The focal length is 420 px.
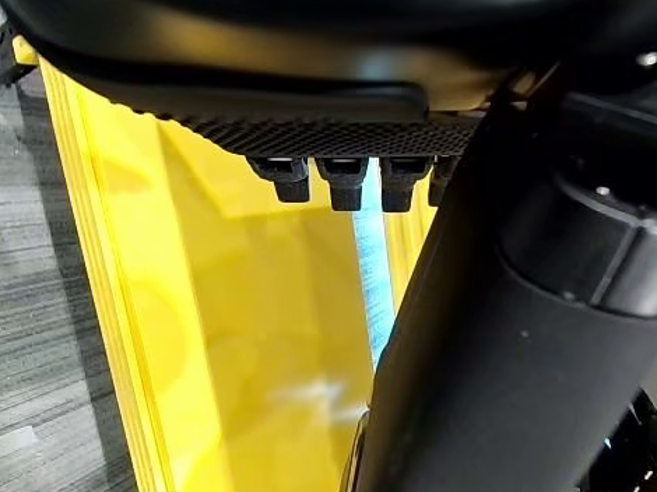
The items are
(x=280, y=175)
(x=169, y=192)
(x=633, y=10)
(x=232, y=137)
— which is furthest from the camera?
(x=169, y=192)

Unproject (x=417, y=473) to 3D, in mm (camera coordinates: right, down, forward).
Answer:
(13, 33, 61)

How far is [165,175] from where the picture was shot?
18.38 inches

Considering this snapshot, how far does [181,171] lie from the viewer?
479 mm

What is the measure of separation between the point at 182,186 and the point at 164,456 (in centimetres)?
27.7

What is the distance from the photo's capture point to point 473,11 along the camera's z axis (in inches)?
1.59

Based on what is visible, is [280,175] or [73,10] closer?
[73,10]

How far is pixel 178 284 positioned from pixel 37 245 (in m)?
0.25

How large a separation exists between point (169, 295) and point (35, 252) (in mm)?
249

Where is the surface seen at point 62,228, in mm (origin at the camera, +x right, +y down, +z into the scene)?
(-352, -24, 610)

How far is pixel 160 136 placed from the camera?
18.32 inches

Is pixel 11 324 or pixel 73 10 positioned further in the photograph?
pixel 11 324

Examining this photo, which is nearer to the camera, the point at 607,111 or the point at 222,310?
the point at 607,111

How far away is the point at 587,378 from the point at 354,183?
117 mm

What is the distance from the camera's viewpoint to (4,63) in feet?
1.59

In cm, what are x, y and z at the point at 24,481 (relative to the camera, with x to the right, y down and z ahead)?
(-37.4, 29.2, 57.3)

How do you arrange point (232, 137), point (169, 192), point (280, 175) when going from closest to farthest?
1. point (232, 137)
2. point (280, 175)
3. point (169, 192)

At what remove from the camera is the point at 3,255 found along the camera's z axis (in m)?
0.57

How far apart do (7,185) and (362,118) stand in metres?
0.65

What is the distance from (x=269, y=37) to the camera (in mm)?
47

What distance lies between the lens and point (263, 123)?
0.254 ft

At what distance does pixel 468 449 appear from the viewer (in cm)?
5.6

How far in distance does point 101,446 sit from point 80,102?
1.561ft
